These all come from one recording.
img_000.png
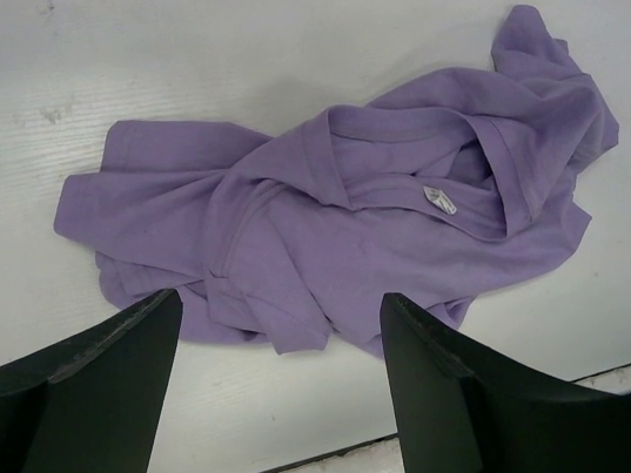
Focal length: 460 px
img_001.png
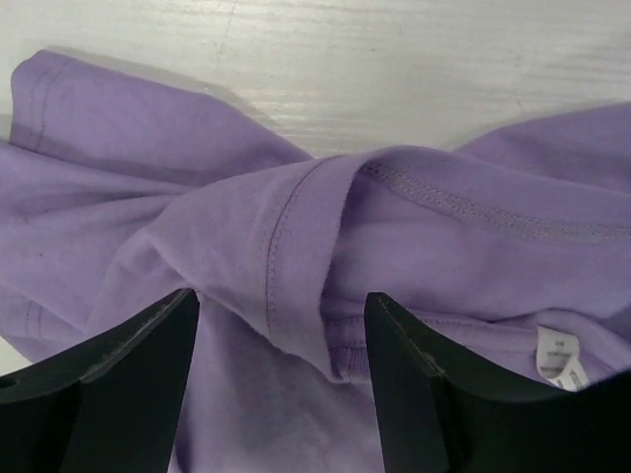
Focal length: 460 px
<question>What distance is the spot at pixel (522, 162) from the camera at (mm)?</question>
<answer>175</answer>
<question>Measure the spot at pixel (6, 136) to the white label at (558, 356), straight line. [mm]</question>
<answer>282</answer>
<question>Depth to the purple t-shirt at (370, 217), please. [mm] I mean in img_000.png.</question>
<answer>344</answer>
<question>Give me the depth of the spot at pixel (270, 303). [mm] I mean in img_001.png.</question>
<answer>151</answer>
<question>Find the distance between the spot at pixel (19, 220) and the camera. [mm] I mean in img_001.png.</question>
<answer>209</answer>
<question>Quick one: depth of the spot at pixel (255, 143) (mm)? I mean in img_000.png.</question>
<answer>384</answer>
